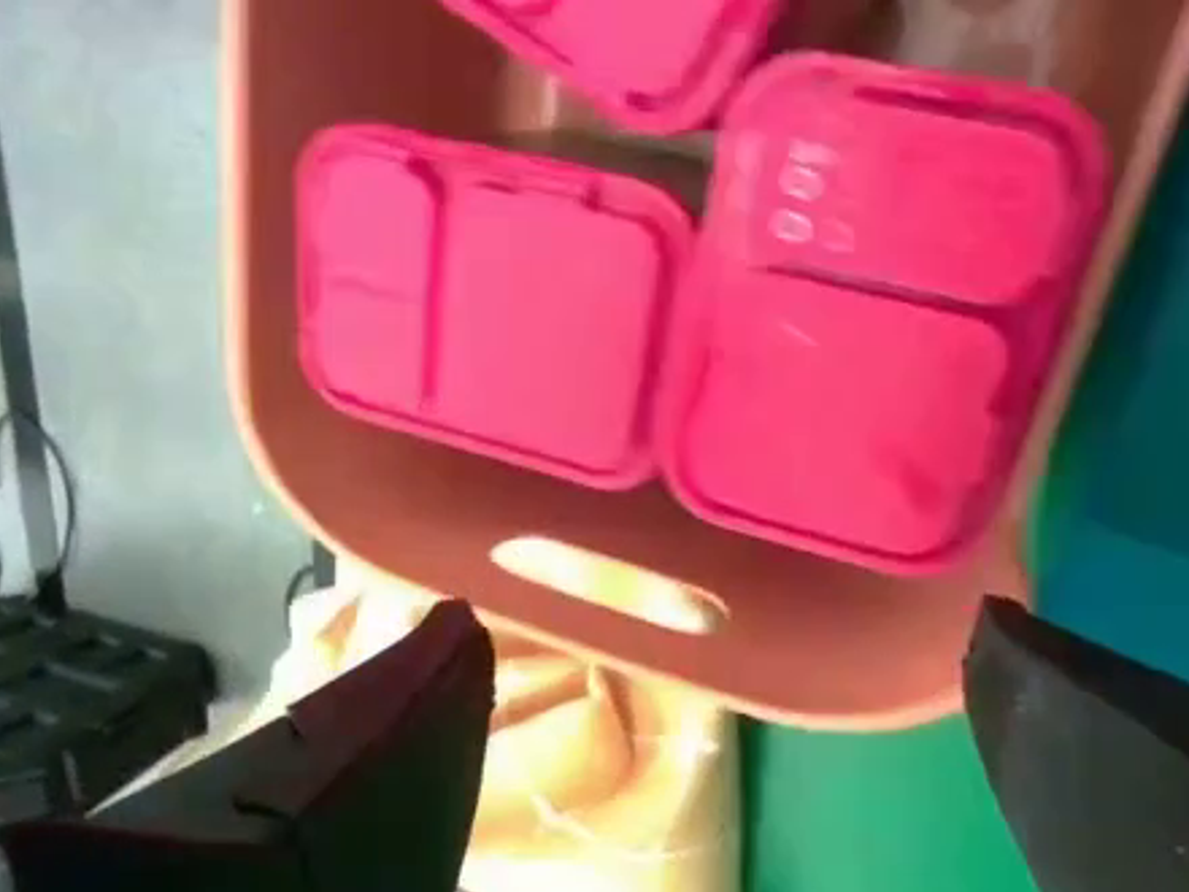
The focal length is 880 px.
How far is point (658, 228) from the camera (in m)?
0.117
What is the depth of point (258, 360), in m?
0.155
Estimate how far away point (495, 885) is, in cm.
21.9
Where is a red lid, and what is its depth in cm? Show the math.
Location: (490, 258)
Endpoints: (450, 440), (508, 151)
Apparent span = √((508 - 450)² + (440 - 151)²) = 295 px
Actual span ≈ 4.5 cm
Distance from the camera = focal length × actual span / apparent span = 880 × 4.5 / 295 = 13.4 cm
